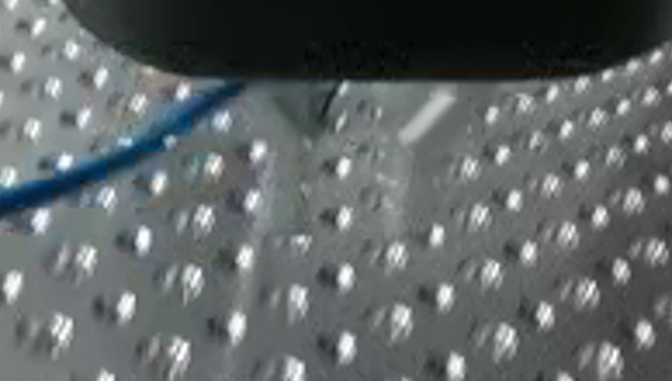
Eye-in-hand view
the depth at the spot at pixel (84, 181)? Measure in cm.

The depth of the spot at pixel (84, 181) is 21 cm.

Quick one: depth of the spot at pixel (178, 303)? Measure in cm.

Looking through the camera, the spot at pixel (178, 303) is about 19 cm away.

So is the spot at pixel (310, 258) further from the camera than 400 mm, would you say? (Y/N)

N

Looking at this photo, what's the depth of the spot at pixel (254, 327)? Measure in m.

The spot at pixel (254, 327) has a depth from the camera of 0.19 m.

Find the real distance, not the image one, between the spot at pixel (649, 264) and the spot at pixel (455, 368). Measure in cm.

The real-world distance between the spot at pixel (649, 264) and the spot at pixel (455, 368) is approximately 7 cm.

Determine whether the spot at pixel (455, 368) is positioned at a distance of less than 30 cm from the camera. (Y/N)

Y

